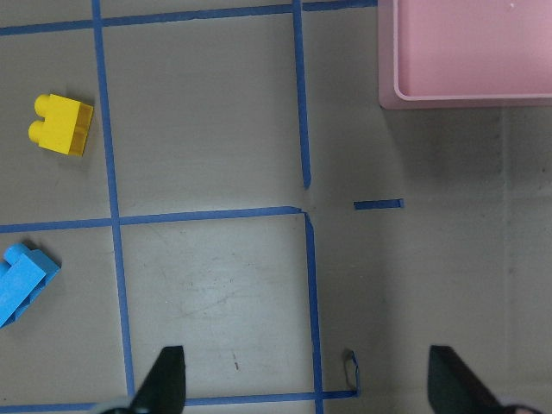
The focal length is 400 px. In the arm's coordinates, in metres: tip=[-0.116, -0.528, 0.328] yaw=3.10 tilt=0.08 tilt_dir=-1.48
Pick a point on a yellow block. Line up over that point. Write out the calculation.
Yellow block: at (62, 133)
Where the gripper would land: (294, 246)
Gap right in the picture ≈ -0.263 m
Gap up in the picture ≈ 0.141 m
Picture right, in the arm's axes = (cos(yaw), sin(yaw)) = (cos(3.10), sin(3.10)) = (-0.999, 0.042)
Picture up, in the arm's axes = (-sin(yaw), cos(yaw)) = (-0.042, -0.999)
Move = gap right × picture right + gap up × picture up = -0.263 × (-0.999, 0.042) + 0.141 × (-0.042, -0.999) = (0.257, -0.152) m
Target = tip + move = (-0.116, -0.528) + (0.257, -0.152) = (0.141, -0.680) m
Distance to move = √(0.257² + (-0.152)²) = 0.299 m
Lined up already (within 0.02 m)? 0.299 ≥ 0.02, so no
